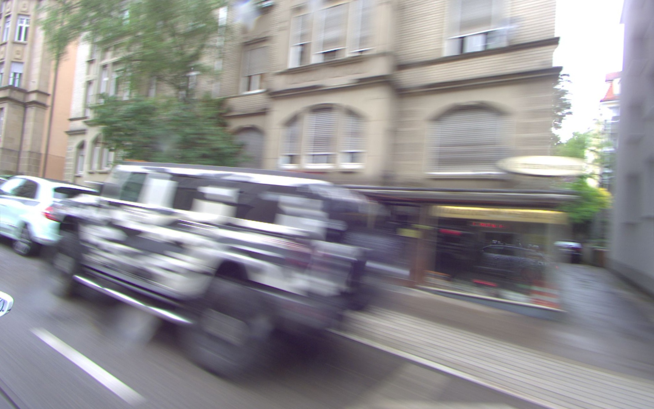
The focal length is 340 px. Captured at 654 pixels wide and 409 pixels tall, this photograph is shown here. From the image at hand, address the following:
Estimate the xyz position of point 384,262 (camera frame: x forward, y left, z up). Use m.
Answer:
(3.38, -0.56, -0.47)

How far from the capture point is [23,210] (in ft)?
22.1

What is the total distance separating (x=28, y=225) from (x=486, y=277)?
1021cm

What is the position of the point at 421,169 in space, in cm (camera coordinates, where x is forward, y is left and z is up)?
(997, -277, 126)

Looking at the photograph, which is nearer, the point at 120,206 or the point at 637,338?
the point at 120,206

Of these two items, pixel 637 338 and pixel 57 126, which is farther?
pixel 57 126

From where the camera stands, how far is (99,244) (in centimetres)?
428

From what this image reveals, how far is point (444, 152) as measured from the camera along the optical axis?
9.90 metres

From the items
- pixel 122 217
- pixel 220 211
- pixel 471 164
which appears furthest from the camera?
pixel 471 164

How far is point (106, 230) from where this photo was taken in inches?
166

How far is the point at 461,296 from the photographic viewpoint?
25.7 feet

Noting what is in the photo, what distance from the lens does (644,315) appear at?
8278 mm

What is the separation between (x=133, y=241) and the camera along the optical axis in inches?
154

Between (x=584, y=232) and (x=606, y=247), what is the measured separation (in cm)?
641

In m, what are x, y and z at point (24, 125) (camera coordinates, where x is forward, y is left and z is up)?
(23.62, 21.38, 5.95)

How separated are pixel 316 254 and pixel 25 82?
3091 cm

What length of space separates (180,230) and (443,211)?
657 cm

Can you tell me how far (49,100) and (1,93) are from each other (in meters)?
2.96

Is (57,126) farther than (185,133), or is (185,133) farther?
(57,126)

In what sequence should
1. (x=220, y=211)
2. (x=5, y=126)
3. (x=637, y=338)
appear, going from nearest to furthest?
(x=220, y=211), (x=637, y=338), (x=5, y=126)

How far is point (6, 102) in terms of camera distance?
22.8 meters

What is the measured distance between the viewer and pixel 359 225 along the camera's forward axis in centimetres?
403

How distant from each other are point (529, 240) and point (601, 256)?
1367cm
